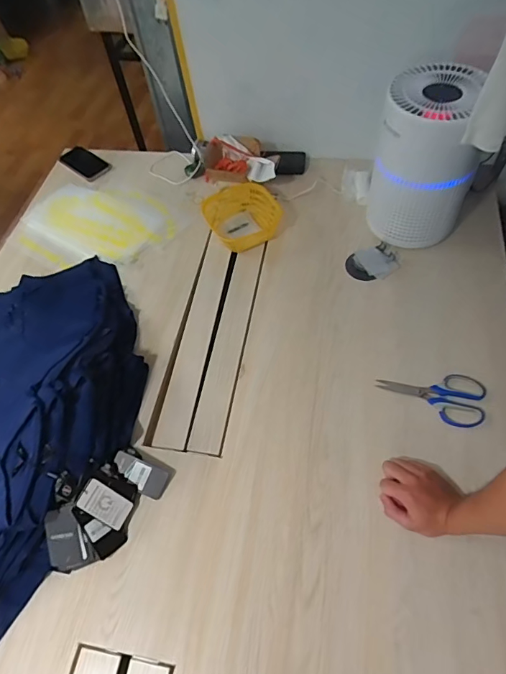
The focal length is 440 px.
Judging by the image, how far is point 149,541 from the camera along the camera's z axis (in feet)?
2.341

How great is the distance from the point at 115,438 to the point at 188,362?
8.48 inches

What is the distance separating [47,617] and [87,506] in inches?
6.67

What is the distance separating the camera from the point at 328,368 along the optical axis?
84.8 centimetres

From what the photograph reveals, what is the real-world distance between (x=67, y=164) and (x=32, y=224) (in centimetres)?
23.3

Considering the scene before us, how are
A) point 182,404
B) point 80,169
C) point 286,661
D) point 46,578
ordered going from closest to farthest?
point 286,661, point 46,578, point 182,404, point 80,169

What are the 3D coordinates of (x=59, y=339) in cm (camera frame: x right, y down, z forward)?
(-36.0, 0.5, 82.3)

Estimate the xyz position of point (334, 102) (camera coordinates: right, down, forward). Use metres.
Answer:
(0.230, -0.661, 1.246)

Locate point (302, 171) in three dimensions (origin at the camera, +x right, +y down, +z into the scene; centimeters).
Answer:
(12.6, -42.2, 112.8)

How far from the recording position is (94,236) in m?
1.086

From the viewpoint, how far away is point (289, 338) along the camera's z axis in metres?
0.878

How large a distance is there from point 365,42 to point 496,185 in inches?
17.17

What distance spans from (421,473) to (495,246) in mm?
605

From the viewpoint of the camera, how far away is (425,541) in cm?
67.6

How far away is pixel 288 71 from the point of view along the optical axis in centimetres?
111.6

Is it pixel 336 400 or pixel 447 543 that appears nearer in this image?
pixel 447 543

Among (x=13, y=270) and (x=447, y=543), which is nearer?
(x=447, y=543)

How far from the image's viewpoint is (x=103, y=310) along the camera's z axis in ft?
2.883

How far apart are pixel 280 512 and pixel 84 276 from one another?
2.147 ft

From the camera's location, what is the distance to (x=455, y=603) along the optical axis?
2.076 ft

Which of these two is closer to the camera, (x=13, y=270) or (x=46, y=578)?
(x=46, y=578)

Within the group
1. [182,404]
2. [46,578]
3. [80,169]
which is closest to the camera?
[46,578]

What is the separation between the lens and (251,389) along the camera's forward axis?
822 mm
